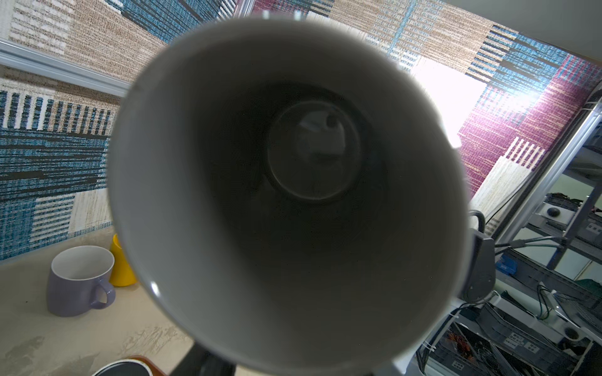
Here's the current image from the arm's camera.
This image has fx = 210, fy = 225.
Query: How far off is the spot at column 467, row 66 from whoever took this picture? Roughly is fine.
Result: Approximately 59 centimeters
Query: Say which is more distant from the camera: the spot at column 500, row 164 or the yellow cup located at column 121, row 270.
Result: The spot at column 500, row 164
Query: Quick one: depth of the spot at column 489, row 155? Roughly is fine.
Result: Approximately 61 centimeters
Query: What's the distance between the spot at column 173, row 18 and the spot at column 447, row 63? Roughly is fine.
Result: Approximately 75 centimeters
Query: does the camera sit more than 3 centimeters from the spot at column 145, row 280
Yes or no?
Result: Yes
